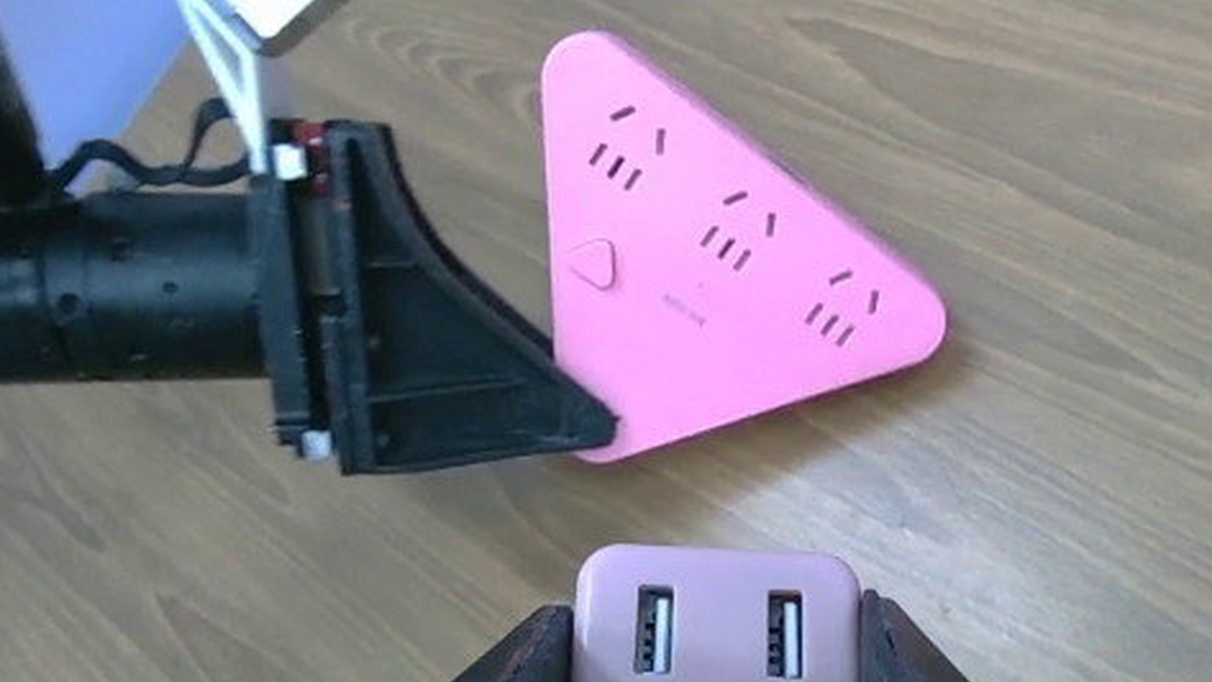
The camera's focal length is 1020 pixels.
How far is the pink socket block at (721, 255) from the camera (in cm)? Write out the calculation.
Real size ≈ 11.2 cm
Endpoints: (663, 71), (770, 408)
Apparent size = √((770 - 663)² + (408 - 71)²) = 354 px
Depth = focal length × real size / apparent size = 1020 × 11.2 / 354 = 32.3 cm
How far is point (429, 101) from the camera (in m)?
0.485
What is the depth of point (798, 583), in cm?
14.0
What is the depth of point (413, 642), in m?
0.403
